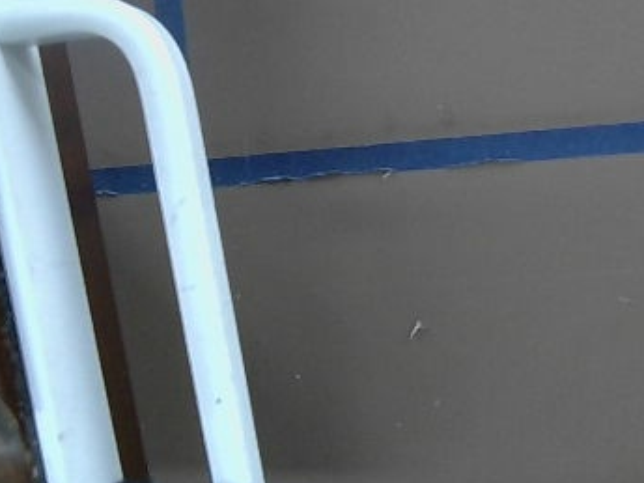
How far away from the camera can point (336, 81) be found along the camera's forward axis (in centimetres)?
28.7

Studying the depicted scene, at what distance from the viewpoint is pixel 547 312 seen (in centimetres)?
28.5

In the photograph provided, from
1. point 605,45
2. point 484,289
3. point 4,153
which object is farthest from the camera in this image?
point 484,289

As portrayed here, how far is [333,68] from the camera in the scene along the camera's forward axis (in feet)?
0.939

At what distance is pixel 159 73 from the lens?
0.154m

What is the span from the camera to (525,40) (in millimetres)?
271

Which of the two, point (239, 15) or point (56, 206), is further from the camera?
point (239, 15)

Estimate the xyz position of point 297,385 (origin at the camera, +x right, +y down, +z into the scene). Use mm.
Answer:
(-8, 50, 307)

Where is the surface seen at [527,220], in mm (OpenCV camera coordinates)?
(67, -7, 281)

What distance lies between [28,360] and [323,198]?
15.5cm

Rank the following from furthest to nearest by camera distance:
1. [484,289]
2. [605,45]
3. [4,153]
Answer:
[484,289]
[605,45]
[4,153]

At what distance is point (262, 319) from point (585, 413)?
11.3cm

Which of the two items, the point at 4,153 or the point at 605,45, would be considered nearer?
the point at 4,153

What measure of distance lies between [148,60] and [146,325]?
177mm

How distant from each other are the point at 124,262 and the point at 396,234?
0.099 m

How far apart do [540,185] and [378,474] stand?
0.115m

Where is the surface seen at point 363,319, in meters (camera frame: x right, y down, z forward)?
(0.014, 0.027, 0.298)

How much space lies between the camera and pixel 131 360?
31.9 centimetres

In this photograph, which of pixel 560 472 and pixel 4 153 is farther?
pixel 560 472

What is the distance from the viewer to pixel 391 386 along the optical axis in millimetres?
300

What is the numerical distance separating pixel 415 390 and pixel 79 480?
15.8cm

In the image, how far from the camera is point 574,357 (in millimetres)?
285

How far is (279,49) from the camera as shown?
289 millimetres
